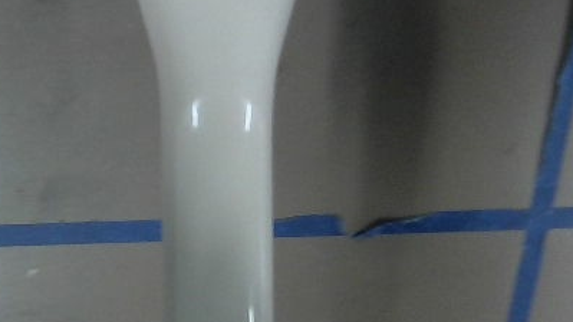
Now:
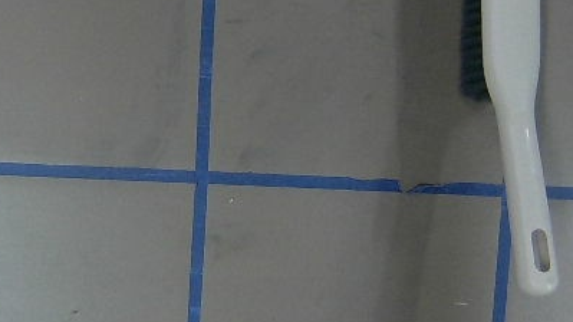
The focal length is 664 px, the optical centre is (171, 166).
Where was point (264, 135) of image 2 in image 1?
[82, 156]
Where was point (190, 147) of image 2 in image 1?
out of view
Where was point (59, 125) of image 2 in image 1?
out of view
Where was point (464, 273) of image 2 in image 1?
out of view
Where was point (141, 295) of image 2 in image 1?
out of view
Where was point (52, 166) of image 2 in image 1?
out of view
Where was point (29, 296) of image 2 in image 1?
out of view
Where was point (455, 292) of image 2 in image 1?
out of view
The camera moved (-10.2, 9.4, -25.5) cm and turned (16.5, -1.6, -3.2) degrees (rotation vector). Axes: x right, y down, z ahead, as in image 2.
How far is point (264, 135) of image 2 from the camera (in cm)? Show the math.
Same point in image 1: (82, 156)
Lens distortion: small
Corrected for the turn = (82, 156) rotated by (-16.5, 1.6, 3.2) degrees = (93, 347)
Parallax in y = 347 - 135 = 212 px
Pixels from centre = 347 - 166 = 181 px
Depth = (focal length * move down - pixels from centre * move ahead) / parallax = (664 * 9.4 - 181 * (-25.5)) / 212 = (6241.6 - (-4615.5)) / 212 = 10857.1 / 212 = 51.2 cm
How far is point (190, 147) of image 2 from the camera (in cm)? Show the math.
Same point in image 1: out of view, so can't triangulate
Depth by eye: about 51.3 cm
